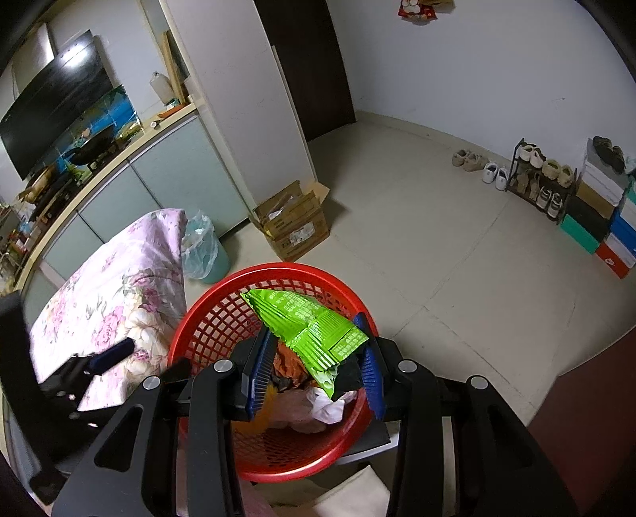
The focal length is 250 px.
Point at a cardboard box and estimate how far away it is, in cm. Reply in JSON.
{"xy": [292, 221], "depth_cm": 100.1}
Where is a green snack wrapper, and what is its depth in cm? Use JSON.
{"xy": [323, 338], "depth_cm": 9.3}
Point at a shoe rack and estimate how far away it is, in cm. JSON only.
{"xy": [515, 164], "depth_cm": 96.8}
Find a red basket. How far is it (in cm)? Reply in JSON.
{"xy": [219, 320], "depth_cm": 25.7}
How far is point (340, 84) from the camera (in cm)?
172.7
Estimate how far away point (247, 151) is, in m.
0.867
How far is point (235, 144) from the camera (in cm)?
82.0
